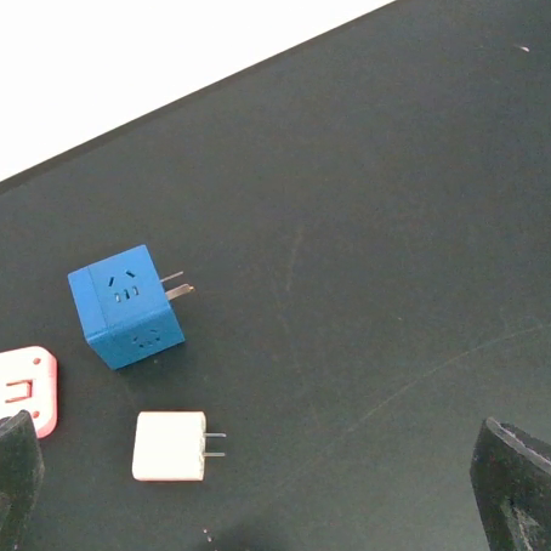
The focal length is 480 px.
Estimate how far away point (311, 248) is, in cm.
40.3
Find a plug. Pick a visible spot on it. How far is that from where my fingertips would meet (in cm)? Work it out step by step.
Where the fingertips would meet: pixel (256, 448), depth ≈ 9.6 cm
Plug: pixel (129, 323), depth ≈ 31.2 cm
Ahead = object depth - fingertip depth = 31.2 - 9.6 = 21.6 cm
Right of the fingertips ≈ -8.2 cm
Down from the fingertips ≈ -0.7 cm
Straight-line distance = √(ahead² + right² + down²) = √(21.6² + (-8.2)² + (-0.7)²) = 23.1 cm
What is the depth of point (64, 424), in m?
0.339
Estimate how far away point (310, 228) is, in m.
0.413
